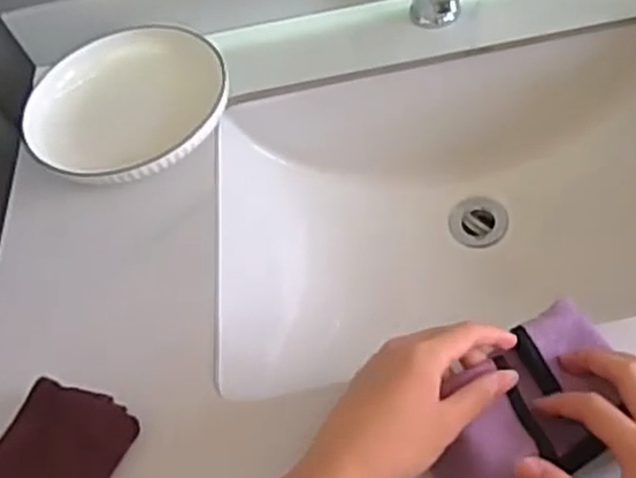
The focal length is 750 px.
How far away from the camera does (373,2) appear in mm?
752

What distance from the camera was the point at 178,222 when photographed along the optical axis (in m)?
0.663

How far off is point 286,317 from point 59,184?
23.3 cm

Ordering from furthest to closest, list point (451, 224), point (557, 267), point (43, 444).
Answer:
1. point (451, 224)
2. point (557, 267)
3. point (43, 444)

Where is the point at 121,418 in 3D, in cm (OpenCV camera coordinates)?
(-12.8, 12.2, 56.4)

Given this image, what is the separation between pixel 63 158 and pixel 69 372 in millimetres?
206

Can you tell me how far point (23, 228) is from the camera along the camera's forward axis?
27.21 inches

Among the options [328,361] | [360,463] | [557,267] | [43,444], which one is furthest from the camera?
[557,267]

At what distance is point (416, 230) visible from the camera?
752mm

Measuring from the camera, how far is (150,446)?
22.21 inches

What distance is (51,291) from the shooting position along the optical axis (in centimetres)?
64.1

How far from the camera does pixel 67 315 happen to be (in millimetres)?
620

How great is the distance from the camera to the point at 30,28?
77.0cm

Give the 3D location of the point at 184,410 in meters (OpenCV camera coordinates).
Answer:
(-0.087, 0.120, 0.570)

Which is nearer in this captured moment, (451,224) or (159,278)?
(159,278)

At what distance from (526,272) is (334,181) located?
0.209 metres

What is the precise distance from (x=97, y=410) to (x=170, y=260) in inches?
5.11

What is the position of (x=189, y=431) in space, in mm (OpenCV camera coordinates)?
(-83, 134, 566)

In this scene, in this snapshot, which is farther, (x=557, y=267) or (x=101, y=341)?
(x=557, y=267)

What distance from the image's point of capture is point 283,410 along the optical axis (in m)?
0.586

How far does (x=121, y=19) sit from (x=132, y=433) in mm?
410

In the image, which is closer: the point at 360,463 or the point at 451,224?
the point at 360,463

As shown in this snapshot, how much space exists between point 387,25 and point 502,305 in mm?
302
